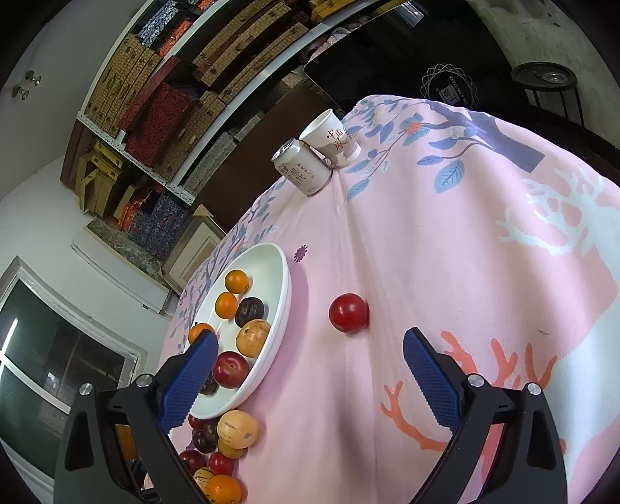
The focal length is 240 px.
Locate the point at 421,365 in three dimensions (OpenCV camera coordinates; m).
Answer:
(0.048, 0.044, 0.089)

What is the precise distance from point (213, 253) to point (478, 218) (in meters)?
0.67

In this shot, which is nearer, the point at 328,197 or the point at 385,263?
the point at 385,263

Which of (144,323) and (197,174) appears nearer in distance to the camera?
(197,174)

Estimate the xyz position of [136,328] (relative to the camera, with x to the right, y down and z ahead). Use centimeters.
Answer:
(-110.8, 39.9, 117.1)

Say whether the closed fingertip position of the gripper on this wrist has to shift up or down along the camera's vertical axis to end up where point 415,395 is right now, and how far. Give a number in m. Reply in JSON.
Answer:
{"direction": "down", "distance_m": 0.039}

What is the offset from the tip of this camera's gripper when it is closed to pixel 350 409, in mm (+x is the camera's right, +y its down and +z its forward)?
(26, 64, 14)

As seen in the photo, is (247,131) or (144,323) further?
(144,323)

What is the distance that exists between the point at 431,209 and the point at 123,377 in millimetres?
1671

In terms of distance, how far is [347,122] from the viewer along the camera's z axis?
474 millimetres

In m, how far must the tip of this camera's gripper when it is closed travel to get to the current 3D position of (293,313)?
0.13

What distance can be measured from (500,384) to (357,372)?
0.330 ft

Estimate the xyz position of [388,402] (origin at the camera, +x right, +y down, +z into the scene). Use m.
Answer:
(0.048, 0.086, 0.125)

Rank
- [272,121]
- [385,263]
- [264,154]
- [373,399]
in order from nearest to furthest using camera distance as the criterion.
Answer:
1. [373,399]
2. [385,263]
3. [272,121]
4. [264,154]

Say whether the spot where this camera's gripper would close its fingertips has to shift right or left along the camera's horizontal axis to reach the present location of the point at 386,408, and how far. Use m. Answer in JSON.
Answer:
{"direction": "right", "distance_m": 0.045}

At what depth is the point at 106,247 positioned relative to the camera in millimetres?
1188

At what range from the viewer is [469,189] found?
0.15 meters

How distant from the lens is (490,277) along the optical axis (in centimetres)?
11.6

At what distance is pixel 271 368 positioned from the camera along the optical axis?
0.753 feet

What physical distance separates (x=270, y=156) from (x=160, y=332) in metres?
1.27

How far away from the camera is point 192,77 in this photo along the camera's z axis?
0.91 metres

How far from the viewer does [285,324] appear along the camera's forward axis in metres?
0.22

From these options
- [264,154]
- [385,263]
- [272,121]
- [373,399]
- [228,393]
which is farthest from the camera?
[264,154]

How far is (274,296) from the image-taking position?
0.953 ft

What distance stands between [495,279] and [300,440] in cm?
18.4

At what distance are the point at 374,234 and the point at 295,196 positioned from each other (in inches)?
10.44

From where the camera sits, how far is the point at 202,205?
3.888 feet
